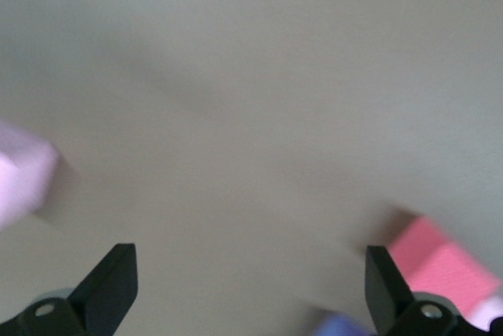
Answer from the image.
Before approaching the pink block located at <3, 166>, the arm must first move 21.4 cm left and 1.0 cm up.
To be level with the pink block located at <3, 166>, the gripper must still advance 15.5 cm.
